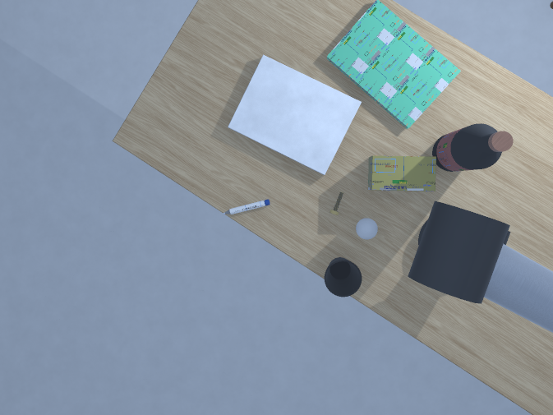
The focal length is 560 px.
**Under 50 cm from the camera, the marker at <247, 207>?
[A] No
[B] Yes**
[A] No

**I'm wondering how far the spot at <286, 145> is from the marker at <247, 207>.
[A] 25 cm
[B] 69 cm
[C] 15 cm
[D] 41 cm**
[C] 15 cm

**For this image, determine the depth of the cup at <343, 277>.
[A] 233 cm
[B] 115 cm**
[B] 115 cm

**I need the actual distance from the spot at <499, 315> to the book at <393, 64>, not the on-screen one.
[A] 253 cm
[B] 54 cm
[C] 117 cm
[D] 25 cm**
[B] 54 cm

